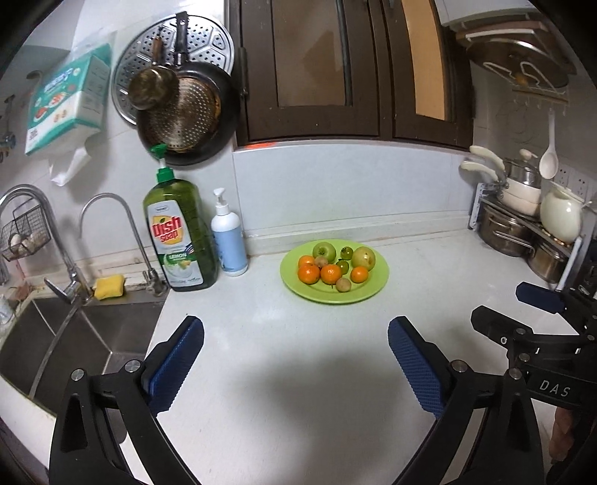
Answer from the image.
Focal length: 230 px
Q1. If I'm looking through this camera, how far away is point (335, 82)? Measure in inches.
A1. I'd estimate 17.9 in.

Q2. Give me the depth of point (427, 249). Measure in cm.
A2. About 52.8 cm from the camera.

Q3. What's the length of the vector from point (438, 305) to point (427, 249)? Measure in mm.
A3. Roughly 214 mm.

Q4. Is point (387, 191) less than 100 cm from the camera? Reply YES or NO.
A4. YES

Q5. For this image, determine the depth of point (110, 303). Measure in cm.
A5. Close to 42.9 cm.

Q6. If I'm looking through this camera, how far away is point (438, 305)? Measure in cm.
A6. Roughly 36.0 cm.

